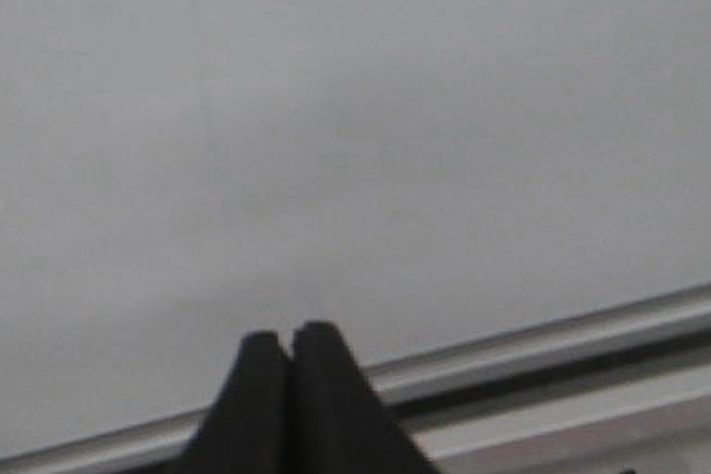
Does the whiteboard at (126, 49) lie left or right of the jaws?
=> I'd say left.
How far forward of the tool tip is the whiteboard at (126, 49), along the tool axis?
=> It's 5.3 inches.
